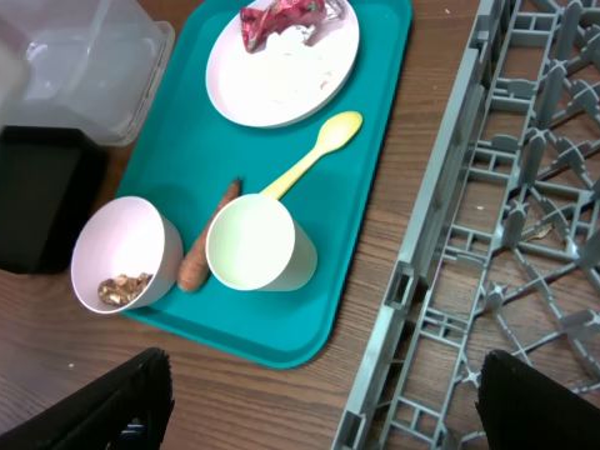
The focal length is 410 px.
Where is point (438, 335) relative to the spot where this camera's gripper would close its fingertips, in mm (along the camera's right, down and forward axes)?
(103, 52, 216)

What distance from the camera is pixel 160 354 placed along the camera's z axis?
93mm

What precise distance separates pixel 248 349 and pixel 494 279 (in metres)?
0.222

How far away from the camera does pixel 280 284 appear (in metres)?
0.319

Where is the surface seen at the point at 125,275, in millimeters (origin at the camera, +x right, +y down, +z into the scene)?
(-185, 54, 443)

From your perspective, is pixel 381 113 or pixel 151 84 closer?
pixel 381 113

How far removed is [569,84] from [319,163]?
22.9 cm

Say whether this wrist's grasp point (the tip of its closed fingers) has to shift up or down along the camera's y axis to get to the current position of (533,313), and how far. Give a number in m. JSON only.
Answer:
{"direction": "down", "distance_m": 0.033}

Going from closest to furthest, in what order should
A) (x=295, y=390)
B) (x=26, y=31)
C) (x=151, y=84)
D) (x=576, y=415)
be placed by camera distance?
(x=576, y=415)
(x=295, y=390)
(x=151, y=84)
(x=26, y=31)

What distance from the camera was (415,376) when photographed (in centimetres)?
31.6

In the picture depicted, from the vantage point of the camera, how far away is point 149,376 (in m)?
0.087

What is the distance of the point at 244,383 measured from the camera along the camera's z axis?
376 mm

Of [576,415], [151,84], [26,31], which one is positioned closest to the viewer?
[576,415]

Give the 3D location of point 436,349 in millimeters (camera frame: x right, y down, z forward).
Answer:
(109, 98, 315)

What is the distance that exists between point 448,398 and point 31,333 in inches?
18.79

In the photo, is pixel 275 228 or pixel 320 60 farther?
pixel 320 60

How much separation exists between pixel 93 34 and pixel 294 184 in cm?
28.3

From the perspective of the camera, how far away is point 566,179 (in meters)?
0.310

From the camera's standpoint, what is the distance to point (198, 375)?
1.301ft

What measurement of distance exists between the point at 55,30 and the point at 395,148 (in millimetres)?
591

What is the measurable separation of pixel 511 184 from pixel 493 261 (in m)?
0.064

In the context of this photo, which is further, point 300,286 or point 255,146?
point 255,146

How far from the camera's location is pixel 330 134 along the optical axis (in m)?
0.405

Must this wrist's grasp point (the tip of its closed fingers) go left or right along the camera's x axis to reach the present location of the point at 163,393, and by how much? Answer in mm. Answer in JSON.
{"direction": "left", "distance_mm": 36}

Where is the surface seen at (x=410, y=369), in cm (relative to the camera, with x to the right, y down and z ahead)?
(8.8, 11.5, 31.8)

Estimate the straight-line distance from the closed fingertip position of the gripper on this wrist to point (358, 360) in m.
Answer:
0.263

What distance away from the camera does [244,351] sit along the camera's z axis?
370mm
